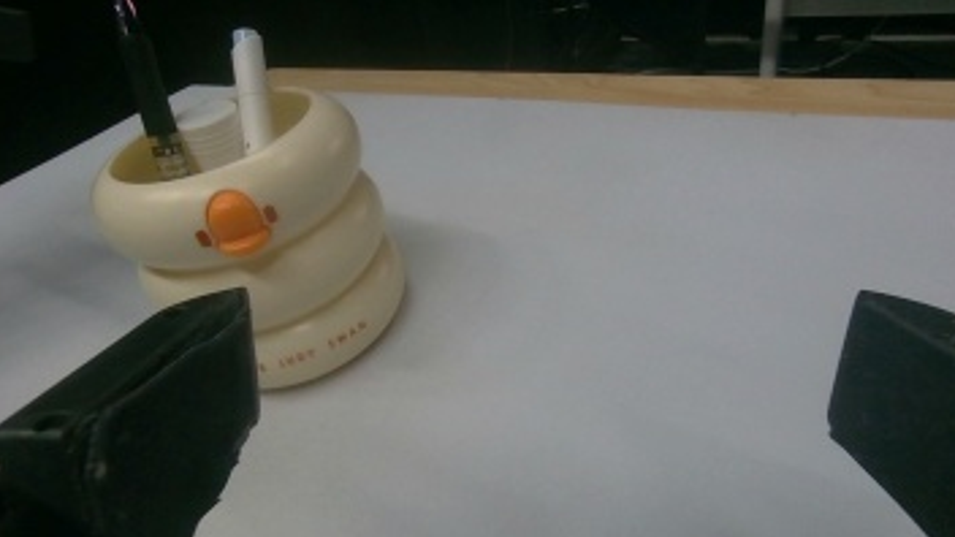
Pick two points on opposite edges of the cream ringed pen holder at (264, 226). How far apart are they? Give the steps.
Actual span ≈ 9.6 cm
Edge pixels: (142, 286), (381, 205)
Span in pixels = sqrt((381 - 142)^2 + (286 - 205)^2) = 252 px
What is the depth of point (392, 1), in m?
1.521
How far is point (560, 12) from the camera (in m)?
1.743
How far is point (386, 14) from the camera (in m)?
1.533
